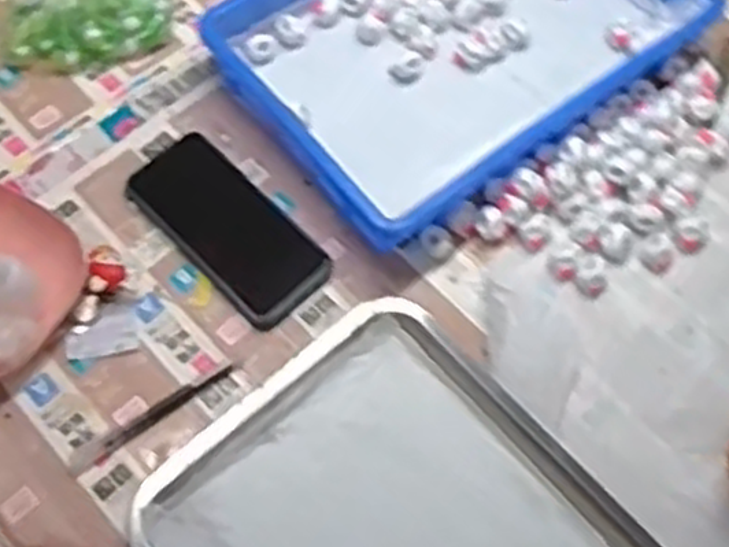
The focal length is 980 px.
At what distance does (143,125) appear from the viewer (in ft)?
2.47

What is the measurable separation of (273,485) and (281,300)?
0.13 metres

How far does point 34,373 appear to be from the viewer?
668 millimetres

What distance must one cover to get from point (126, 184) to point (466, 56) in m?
0.30

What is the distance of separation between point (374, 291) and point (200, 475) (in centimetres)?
18.4

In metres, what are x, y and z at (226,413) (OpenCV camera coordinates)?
(-0.095, 0.095, 0.668)

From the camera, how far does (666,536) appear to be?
0.68 meters

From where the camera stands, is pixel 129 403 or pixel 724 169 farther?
pixel 724 169

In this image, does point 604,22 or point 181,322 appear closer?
point 181,322

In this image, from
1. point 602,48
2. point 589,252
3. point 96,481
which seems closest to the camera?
point 96,481

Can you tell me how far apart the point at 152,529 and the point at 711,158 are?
0.51m

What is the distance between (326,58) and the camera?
0.79 meters

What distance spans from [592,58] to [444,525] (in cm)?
39.4

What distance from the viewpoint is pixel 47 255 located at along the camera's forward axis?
0.69m

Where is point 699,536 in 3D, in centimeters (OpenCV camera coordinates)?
(21.5, 17.0, 67.2)

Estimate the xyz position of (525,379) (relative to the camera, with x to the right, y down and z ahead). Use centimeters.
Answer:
(11.0, 7.2, 69.8)

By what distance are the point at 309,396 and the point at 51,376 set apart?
18.1cm

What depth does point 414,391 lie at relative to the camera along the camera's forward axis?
699 millimetres

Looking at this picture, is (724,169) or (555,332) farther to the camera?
(724,169)

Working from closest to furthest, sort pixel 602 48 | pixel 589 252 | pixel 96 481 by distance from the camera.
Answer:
pixel 96 481 < pixel 589 252 < pixel 602 48

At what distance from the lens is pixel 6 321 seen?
0.66 metres

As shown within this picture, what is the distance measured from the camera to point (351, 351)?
0.69m

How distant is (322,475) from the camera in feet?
2.21
